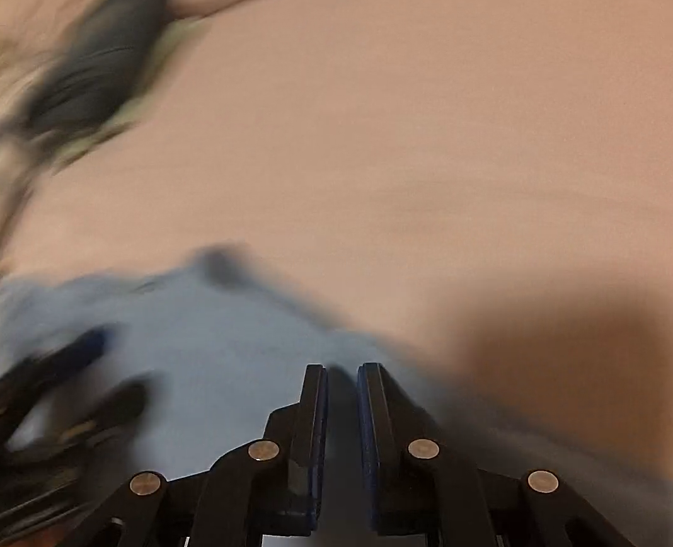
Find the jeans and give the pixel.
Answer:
(232, 348)

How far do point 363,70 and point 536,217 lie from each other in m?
0.158

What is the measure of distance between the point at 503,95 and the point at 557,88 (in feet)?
0.098

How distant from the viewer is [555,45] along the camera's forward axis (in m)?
0.169

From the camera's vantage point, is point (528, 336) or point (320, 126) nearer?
point (528, 336)

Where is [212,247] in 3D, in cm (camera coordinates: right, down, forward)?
(-7.0, -1.5, 21.3)

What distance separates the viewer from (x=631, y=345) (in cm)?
10.3

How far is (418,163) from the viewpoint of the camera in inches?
6.92

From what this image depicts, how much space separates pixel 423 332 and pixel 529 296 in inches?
1.62

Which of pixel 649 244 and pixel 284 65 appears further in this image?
pixel 284 65

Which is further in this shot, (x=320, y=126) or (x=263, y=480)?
(x=320, y=126)

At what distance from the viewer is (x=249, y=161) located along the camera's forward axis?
239 mm

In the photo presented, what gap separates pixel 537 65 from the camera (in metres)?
0.169

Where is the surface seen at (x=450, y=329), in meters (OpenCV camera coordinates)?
(0.041, 0.020, 0.137)

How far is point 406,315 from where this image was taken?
14.7cm

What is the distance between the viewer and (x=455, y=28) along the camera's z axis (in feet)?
0.693

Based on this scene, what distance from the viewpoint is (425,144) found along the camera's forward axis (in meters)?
0.179

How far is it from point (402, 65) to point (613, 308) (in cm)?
18.6
